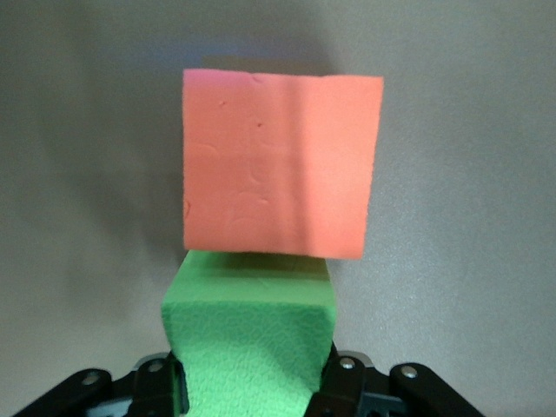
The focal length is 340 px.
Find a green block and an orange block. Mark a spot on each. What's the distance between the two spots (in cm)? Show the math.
Green block: at (249, 317), depth ≈ 11.0 cm
Orange block: at (279, 147), depth ≈ 10.6 cm
Difference across the image ≈ 5.6 cm
Depth difference = 11.0 - 10.6 = 0.4 cm
Straight-line distance = sqrt(difference across the image^2 + depth difference^2) = sqrt(5.6^2 + 0.4^2) = 5.6 cm
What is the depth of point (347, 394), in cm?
9.6
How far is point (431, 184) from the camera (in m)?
0.165
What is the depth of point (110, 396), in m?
0.105
